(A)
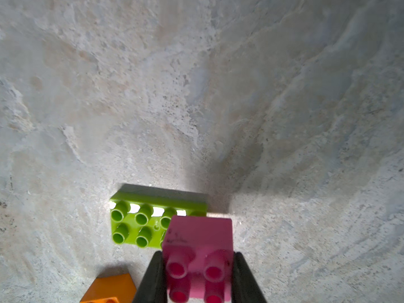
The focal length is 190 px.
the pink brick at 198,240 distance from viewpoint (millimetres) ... 81
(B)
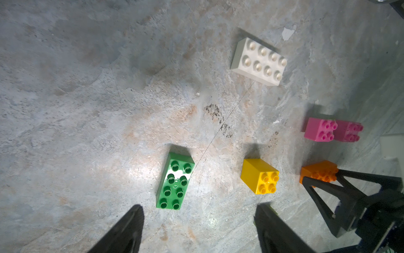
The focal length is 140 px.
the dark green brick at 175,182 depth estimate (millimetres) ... 177
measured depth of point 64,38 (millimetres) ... 131
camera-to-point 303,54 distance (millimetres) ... 207
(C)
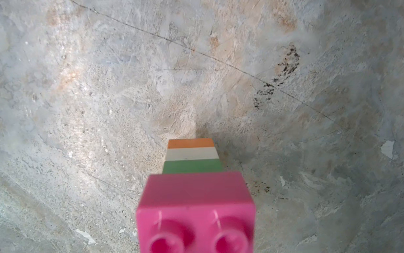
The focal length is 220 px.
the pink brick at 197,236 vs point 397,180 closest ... pink brick at 197,236
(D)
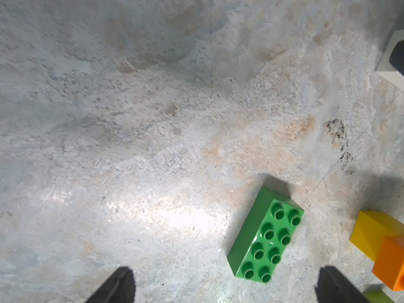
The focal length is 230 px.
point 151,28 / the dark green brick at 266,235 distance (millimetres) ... 151
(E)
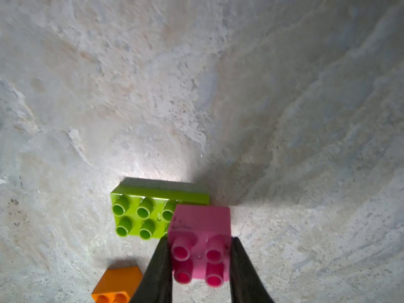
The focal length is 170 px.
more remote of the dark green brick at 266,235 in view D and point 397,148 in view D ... point 397,148 in view D
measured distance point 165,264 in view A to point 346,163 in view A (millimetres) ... 112
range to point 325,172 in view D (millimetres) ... 194
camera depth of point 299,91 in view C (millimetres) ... 204
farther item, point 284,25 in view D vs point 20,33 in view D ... point 284,25 in view D
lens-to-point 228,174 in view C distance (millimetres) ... 72
